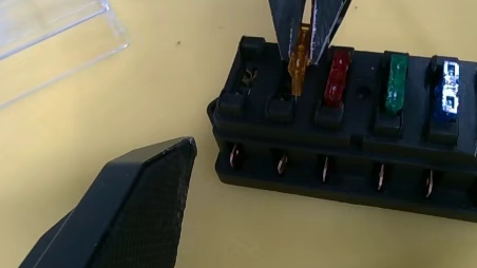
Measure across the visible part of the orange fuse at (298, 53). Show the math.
True size ≈ 2.2 cm
Opposite edges: (296, 96), (301, 23)
Apparent size = √((301 − 296)² + (96 − 23)²) = 73 px
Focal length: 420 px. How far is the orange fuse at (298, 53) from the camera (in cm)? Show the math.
Distance from the camera = focal length × true size / apparent size = 420 × 2.2 / 73 = 12.7 cm
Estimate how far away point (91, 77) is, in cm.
17.6
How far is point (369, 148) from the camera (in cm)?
12.2
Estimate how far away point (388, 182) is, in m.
0.132
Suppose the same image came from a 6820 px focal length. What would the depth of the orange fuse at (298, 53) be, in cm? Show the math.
Distance from the camera = focal length × true size / apparent size = 6820 × 2.2 / 73 = 205.5 cm
